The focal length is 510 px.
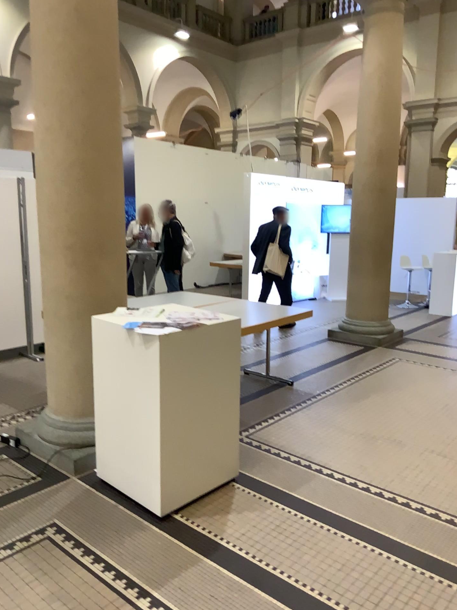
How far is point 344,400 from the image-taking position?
173 inches

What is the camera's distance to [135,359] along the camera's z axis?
8.62 feet

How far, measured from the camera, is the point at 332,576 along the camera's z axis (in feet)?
7.41

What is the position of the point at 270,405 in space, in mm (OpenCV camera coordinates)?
(346, 837, 4289)

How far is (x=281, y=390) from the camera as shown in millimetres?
4620

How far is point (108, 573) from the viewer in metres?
2.25

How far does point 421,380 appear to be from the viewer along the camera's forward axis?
15.8 ft

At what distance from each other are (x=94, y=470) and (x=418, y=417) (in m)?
2.48

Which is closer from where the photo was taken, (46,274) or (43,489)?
(43,489)

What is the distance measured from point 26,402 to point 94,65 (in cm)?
262

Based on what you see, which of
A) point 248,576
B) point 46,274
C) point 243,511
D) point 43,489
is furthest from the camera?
point 46,274

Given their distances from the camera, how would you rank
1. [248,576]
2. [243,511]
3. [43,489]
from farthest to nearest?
[43,489]
[243,511]
[248,576]

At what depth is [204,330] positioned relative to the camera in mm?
2725

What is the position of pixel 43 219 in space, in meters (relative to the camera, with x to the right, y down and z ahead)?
(-1.14, -0.52, 3.15)

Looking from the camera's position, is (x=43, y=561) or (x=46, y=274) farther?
(x=46, y=274)

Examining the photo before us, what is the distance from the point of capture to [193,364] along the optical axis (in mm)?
2692

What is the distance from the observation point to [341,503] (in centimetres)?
283

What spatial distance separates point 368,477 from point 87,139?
2.63 meters

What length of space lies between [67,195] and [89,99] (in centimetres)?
57

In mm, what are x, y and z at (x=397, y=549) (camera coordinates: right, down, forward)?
(807, 1168, 2448)

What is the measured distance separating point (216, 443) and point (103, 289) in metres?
1.19

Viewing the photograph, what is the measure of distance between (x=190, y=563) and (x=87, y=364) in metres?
1.45

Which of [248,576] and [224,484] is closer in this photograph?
[248,576]
